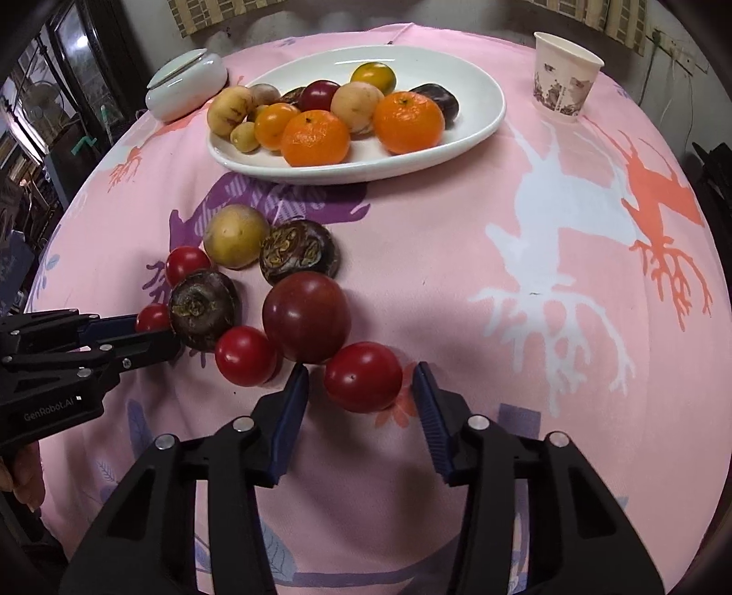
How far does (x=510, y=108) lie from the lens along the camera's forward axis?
0.19m

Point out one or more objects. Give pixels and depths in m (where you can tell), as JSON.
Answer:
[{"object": "paper cup", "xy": [565, 76]}, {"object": "dark red tomato", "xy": [306, 315], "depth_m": 0.106}]

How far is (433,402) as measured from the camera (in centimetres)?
8.8

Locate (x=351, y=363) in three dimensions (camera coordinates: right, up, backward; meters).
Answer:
(-0.004, -0.025, -0.106)

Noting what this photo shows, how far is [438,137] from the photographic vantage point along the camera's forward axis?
0.15 m

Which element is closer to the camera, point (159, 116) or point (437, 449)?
point (437, 449)

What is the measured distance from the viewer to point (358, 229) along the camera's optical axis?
15.8 cm

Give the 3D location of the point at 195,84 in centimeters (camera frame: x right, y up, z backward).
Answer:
(-23.6, 30.1, -25.4)

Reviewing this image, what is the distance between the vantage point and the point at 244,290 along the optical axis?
0.500ft

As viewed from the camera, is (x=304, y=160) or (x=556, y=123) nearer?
(x=304, y=160)

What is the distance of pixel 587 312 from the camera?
118 millimetres

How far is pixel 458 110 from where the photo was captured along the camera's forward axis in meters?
0.17

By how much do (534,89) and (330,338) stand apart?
30.5 centimetres

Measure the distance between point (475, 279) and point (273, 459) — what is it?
0.401 feet

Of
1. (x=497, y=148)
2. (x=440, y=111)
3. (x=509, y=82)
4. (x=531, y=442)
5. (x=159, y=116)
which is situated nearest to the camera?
(x=531, y=442)

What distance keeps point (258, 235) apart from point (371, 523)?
15.8 centimetres

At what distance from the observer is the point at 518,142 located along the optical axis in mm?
174

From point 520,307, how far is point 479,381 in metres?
0.04
